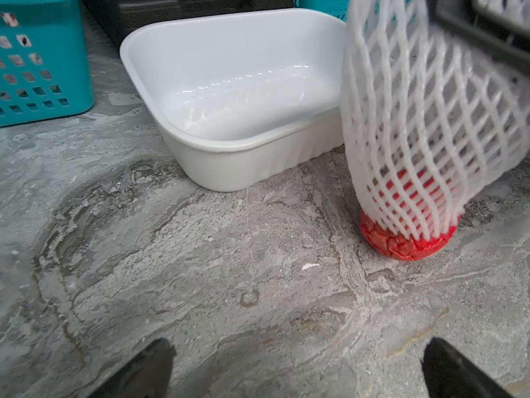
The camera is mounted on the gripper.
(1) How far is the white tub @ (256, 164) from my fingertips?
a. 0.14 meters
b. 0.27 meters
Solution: a
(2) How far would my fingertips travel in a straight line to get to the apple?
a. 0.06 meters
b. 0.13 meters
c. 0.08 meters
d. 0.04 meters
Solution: b
